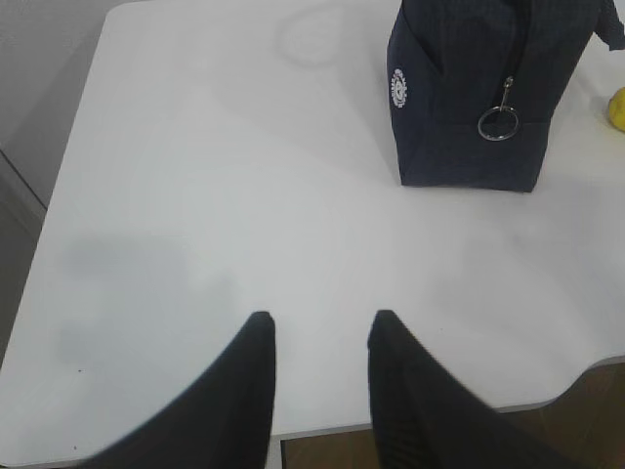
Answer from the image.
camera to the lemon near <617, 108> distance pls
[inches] Estimated at 18.5 in.
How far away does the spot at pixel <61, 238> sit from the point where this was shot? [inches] It's roughly 17.3 in from the lens.
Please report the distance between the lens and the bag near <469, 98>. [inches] Maybe 14.6 in.
